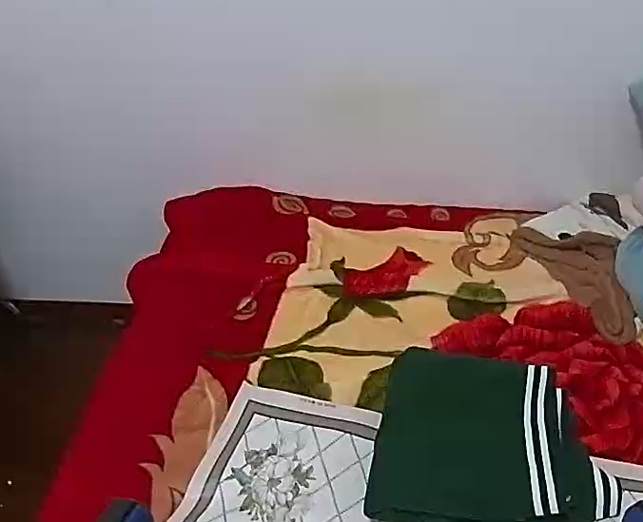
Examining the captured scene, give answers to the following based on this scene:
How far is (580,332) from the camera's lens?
1.035 m

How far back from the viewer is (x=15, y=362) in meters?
1.624

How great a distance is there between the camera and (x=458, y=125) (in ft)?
4.185

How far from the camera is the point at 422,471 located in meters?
0.773

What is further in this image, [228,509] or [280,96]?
[280,96]

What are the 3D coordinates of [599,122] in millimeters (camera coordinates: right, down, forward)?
(626, -336, 1203)

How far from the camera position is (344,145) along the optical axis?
1.350 meters

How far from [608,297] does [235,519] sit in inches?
32.98

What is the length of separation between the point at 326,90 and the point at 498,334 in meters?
0.654

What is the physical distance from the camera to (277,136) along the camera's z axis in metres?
1.359

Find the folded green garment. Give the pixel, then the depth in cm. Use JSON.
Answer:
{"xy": [476, 446], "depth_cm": 80.1}

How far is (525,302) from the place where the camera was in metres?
1.110

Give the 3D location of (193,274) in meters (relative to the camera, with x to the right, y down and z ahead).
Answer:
(-0.263, 0.024, 1.177)

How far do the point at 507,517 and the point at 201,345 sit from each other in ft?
1.958

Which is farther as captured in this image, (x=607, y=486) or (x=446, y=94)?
(x=446, y=94)

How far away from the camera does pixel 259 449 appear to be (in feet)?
2.799

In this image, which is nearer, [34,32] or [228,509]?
[228,509]

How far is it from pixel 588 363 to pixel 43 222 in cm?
149.4
